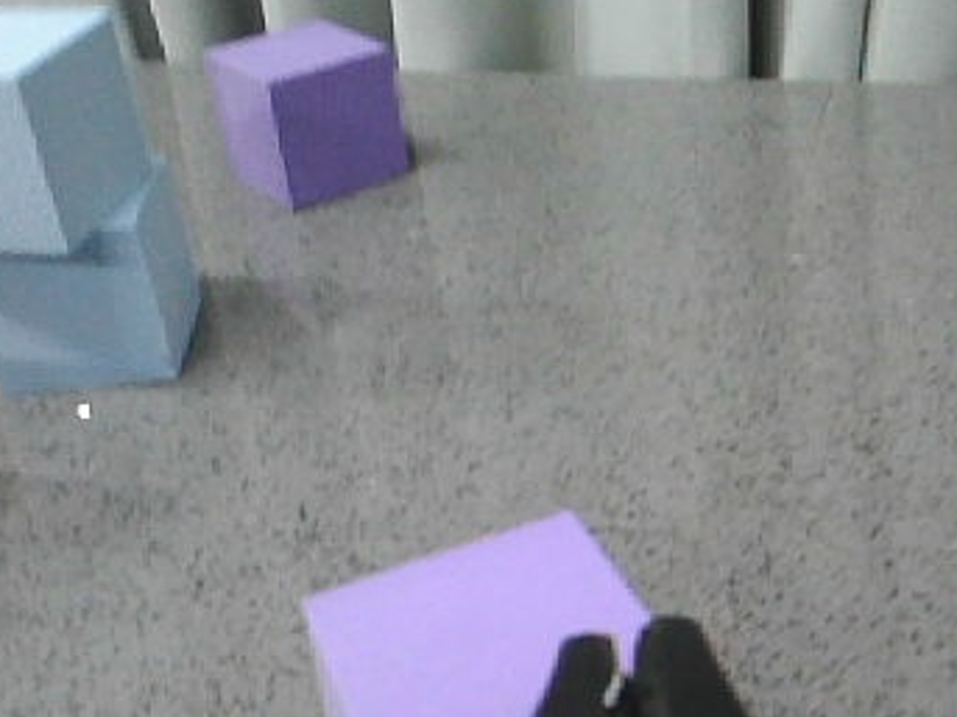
Input: How far does the purple cube at pixel (308, 93) lie from the point of view of this shot (centimetres)? Number only.
Output: 57.7
Input: Does the purple cube at pixel (308, 93) measure wider than 3.7 centimeters across?
Output: Yes.
